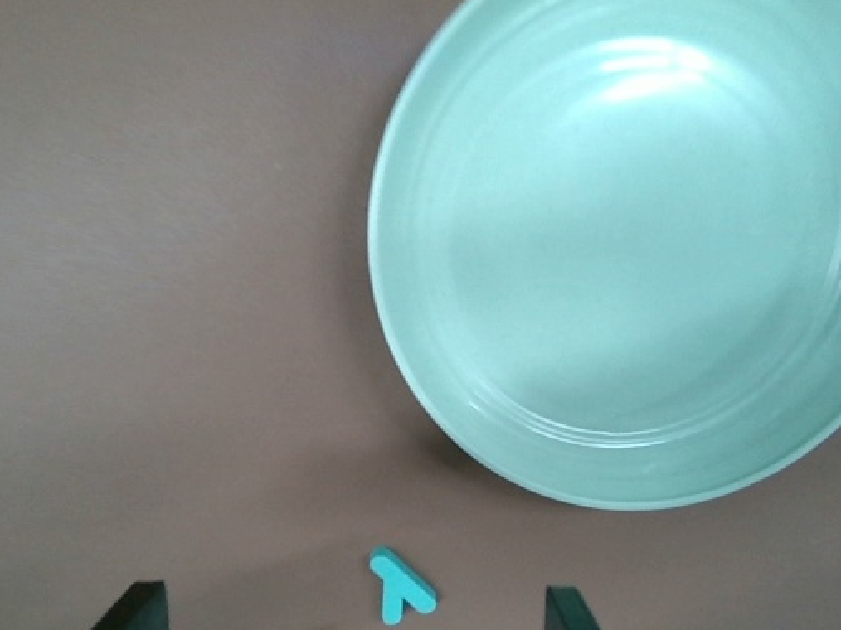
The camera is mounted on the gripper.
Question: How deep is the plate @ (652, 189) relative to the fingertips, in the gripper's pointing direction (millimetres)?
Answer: 81 millimetres

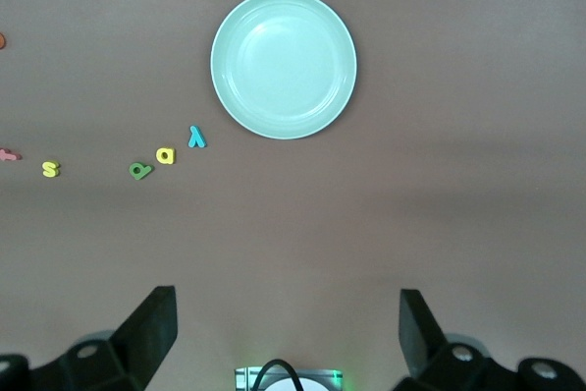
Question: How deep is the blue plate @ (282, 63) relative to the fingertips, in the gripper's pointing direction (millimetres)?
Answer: 390 millimetres

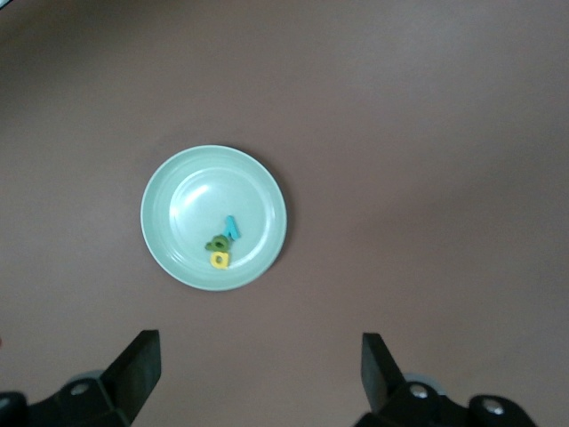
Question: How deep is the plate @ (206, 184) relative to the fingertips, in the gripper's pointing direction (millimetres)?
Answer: 323 millimetres

